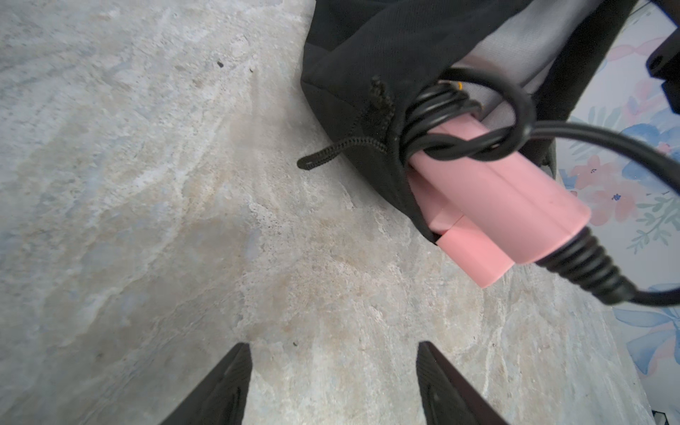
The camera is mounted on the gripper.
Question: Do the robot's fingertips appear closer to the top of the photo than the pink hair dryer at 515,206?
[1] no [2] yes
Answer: 1

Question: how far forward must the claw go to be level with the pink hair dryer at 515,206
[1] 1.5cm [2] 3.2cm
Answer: 2

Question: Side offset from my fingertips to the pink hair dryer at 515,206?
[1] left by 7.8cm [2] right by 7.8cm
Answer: 2

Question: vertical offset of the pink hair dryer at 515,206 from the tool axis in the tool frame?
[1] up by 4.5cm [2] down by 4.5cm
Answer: 1

